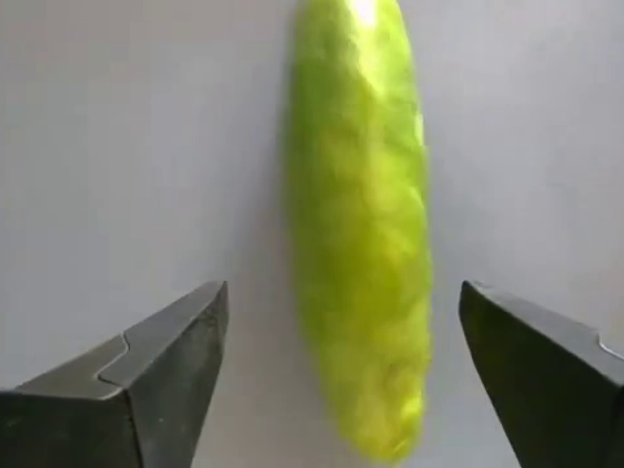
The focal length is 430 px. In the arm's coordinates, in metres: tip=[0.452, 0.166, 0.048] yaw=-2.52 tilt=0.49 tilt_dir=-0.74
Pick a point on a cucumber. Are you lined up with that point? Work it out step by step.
Cucumber: pixel (359, 221)
Where the gripper would land: (357, 303)
Offset right in the picture ≈ 0.001 m
Offset up in the picture ≈ 0.024 m
Picture right, in the arm's axes = (cos(yaw), sin(yaw)) = (cos(-2.52), sin(-2.52)) = (-0.813, -0.582)
Picture up, in the arm's axes = (-sin(yaw), cos(yaw)) = (0.582, -0.813)
Move = offset right * picture right + offset up * picture up = 0.001 * (-0.813, -0.582) + 0.024 * (0.582, -0.813) = (0.013, -0.020) m
New position = tip + move = (0.452, 0.166) + (0.013, -0.020) = (0.465, 0.146) m
Length of the move = sqrt(0.013^2 + (-0.020)^2) = 0.024 m
Lined up (within 0.02 m)? 0.024 >= 0.02, so no
